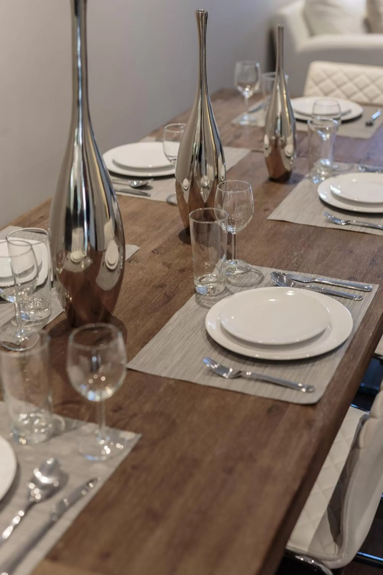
relative depth the tall silver decorative bottle located at x=200, y=144 wrt the beige woven placemat located at x=197, y=344 - 0.37 metres
depth at the stacked white plate located at x=278, y=323 - 1.84 metres
the silver fork located at x=254, y=375 observed depth - 1.71 metres
dist the beige woven placemat located at x=197, y=344 to the tall silver decorative bottle located at x=200, y=144 - 0.55 metres
the white dinner plate located at x=292, y=349 vs the clear wine glass located at x=97, y=382 closest - the clear wine glass
distance from the silver fork located at x=254, y=375 to the clear wine glass located at x=97, y=382 - 0.31 metres
